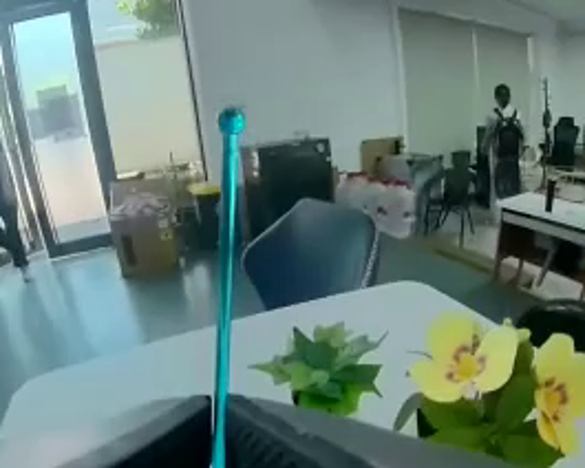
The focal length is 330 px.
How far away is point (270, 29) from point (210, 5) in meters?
0.58

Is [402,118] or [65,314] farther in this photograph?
[402,118]

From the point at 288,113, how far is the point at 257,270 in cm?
247.9

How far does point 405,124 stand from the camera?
367.4 cm

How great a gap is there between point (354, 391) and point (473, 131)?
4.97 metres

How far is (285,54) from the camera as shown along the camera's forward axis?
289.9 cm

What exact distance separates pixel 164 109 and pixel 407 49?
274.5 cm

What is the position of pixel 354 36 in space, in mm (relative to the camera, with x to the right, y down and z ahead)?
(684, -1980, 3138)

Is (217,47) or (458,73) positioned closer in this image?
(217,47)

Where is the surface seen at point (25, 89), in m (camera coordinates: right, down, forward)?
(-2.310, -1.328, 2.217)

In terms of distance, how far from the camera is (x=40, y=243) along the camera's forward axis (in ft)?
8.55

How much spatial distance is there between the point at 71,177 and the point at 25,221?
2.066 feet

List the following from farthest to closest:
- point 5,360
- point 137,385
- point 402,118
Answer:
point 402,118, point 5,360, point 137,385

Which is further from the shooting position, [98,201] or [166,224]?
[98,201]

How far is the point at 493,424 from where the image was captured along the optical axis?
0.15m

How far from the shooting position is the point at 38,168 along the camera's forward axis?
95.97 inches

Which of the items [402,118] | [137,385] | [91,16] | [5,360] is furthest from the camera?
[402,118]

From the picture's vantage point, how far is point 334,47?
10.105 ft

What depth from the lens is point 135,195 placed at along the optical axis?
8.209 ft

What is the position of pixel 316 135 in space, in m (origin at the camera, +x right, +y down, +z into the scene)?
(0.253, -0.958, 3.232)

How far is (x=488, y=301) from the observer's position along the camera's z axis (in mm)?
1842

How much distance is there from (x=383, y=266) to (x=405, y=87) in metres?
2.35

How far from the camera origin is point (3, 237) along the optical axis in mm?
2195
